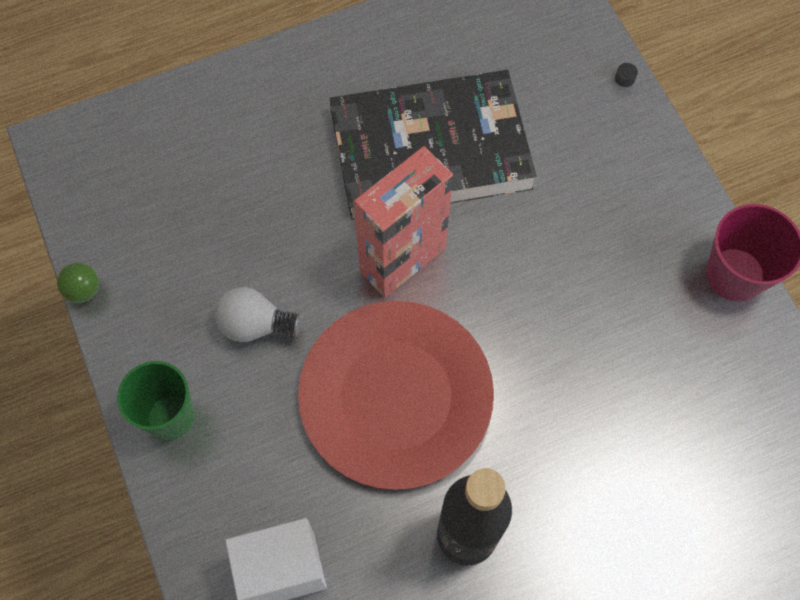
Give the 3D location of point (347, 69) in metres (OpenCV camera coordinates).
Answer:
(-0.062, -0.271, 1.203)

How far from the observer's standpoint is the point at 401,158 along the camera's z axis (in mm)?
1125

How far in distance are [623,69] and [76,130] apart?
0.633 m

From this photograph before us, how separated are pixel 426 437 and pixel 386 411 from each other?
49mm

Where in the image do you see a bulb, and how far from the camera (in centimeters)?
(252, 316), 103.4 centimeters

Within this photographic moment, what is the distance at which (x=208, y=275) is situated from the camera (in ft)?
3.628

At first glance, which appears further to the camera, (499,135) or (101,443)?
(101,443)

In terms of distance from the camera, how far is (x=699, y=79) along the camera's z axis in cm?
215.7

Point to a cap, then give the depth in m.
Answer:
(626,74), 1.183 m

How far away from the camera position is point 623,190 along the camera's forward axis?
1.145 metres

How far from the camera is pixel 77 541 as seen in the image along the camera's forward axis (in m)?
1.801

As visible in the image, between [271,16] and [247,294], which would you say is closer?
[247,294]

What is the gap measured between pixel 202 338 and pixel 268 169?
8.29 inches

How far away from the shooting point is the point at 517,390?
1.059 metres

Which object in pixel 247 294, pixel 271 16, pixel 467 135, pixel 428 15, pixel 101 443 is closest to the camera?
pixel 247 294

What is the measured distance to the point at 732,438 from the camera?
1040mm

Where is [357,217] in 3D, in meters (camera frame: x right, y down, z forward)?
(-0.041, -0.079, 0.978)

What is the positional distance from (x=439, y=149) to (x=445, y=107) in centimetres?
5.4

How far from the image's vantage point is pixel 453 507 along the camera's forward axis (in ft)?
2.803
